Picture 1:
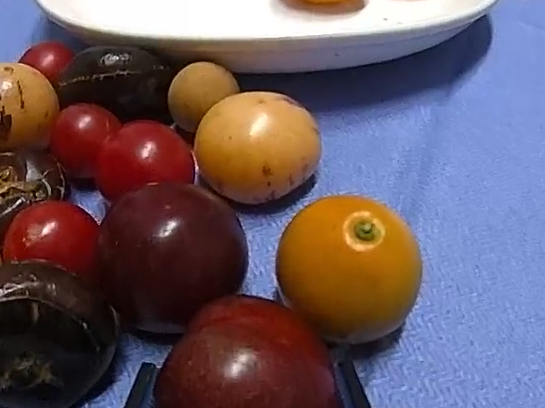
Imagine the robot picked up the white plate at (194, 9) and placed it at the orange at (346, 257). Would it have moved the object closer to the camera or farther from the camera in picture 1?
closer
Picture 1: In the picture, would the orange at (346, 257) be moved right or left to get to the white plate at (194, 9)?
left
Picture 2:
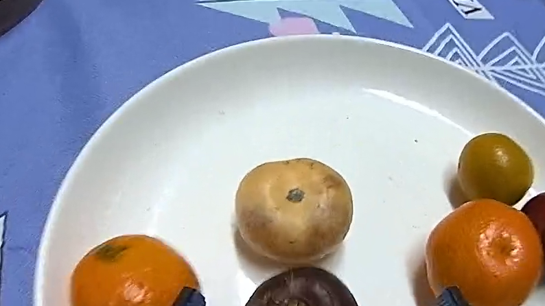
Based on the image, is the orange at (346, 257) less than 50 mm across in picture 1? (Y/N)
Y
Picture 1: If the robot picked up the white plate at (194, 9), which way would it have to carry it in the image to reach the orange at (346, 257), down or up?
down
